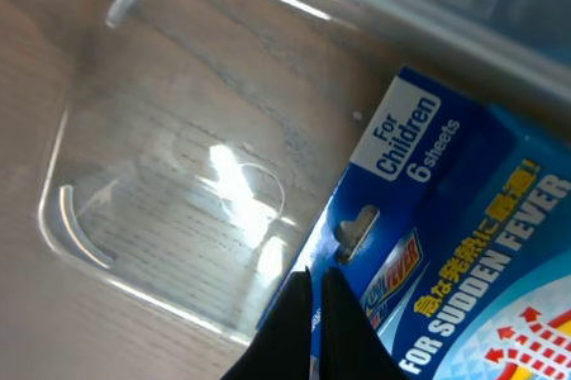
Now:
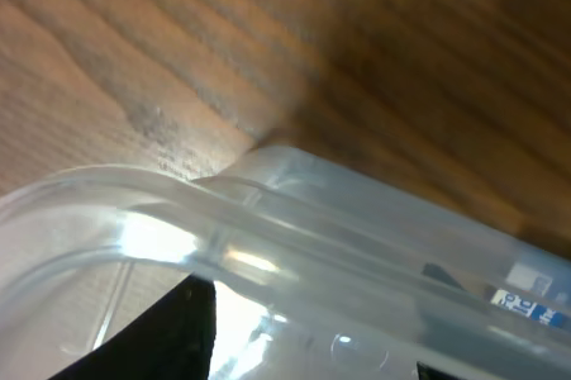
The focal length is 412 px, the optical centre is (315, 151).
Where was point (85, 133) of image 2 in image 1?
out of view
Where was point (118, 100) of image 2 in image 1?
[26, 8]
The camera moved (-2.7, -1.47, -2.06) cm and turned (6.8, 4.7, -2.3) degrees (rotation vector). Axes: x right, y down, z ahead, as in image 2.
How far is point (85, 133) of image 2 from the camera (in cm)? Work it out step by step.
Same point in image 1: out of view, so can't triangulate
Depth ≈ 13.9 cm
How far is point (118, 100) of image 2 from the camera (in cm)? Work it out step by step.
Same point in image 1: (26, 8)
Lens distortion: small
Without the rotation = (26, 8) rotated by (-6.8, -4.7, 2.3) degrees = (-10, 42)
Parallax in x = -10 − 118 = -128 px
Pixels from centre = -10 − 315 = -325 px
Depth = (focal length × move right − pixels from centre × move ahead) / parallax = (412 × (-2.7) − (-325) × (-2.06)) / (-128) = (-1112.4 − 669.5) / (-128) = -1781.9 / (-128) = 13.9 cm
